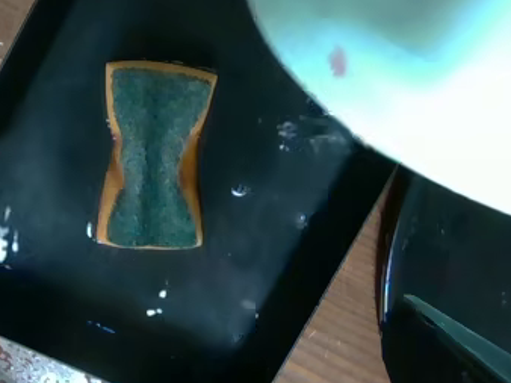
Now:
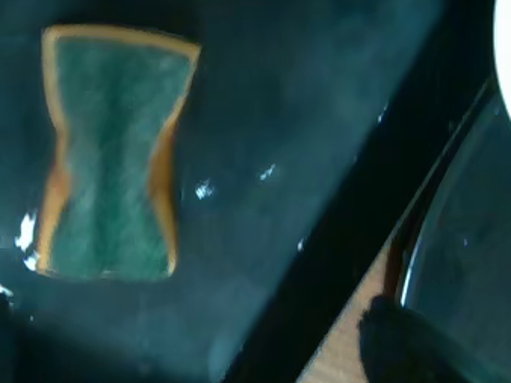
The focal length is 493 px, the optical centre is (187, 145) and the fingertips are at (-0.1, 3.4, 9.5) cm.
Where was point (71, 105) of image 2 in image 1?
[125, 117]
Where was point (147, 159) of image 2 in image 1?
[178, 156]
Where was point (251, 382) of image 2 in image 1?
[266, 342]
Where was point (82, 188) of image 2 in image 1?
[132, 179]
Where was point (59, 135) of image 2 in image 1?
[116, 141]
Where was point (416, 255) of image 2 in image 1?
[396, 241]
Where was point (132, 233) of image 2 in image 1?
[169, 212]
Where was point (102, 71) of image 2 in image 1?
[146, 92]
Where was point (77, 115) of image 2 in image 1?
[129, 124]
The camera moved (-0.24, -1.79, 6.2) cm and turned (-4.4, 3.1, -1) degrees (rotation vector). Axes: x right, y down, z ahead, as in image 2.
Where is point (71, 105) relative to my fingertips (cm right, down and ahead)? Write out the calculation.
Same point in image 1: (125, 117)
Lens distortion: small
Corrected for the turn = (125, 117) rotated by (4.4, -3.1, 1) degrees = (98, 77)
Disparity in y = 77 - 105 = -28 px
Pixels from centre = 77 - 145 = -68 px
Depth = (focal length * move down - pixels from centre * move ahead) / disparity = (493 * (-1.79) - (-68) * 6.2) / (-28) = (-882.47 - (-421.6)) / (-28) = -460.87 / (-28) = 16.5 cm
Right of the camera = (x - centre x) * depth / focal length = (71 - 187) * 16.5 / 493 = -3.9 cm
Down from the camera = (y - centre y) * depth / focal length = (105 - 145) * 16.5 / 493 = -1.3 cm
Offset = (right, down, depth) - fingertips = (-3.9, -1.3, 16.5) - (-0.1, 3.4, 9.5) = (-3.8, -4.7, 7.0) cm
Would the fingertips close on that exact spot? no
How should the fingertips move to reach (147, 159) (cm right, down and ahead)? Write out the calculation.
Same point in image 1: (178, 156)
Lens distortion: small
Corrected for the turn = (178, 156) rotated by (4.4, -3.1, 1) degrees = (151, 118)
Disparity in y = 118 - 159 = -41 px
Pixels from centre = 118 - 145 = -27 px
Depth = (focal length * move down - pixels from centre * move ahead) / disparity = (493 * (-1.79) - (-27) * 6.2) / (-41) = (-882.47 - (-167.4)) / (-41) = -715.07 / (-41) = 17.4 cm
Right of the camera = (x - centre x) * depth / focal length = (147 - 187) * 17.4 / 493 = -1.4 cm
Down from the camera = (y - centre y) * depth / focal length = (159 - 145) * 17.4 / 493 = 0.5 cm
Offset = (right, down, depth) - fingertips = (-1.4, 0.5, 17.4) - (-0.1, 3.4, 9.5) = (-1.3, -2.9, 7.9) cm
Would the fingertips close on that exact spot? no
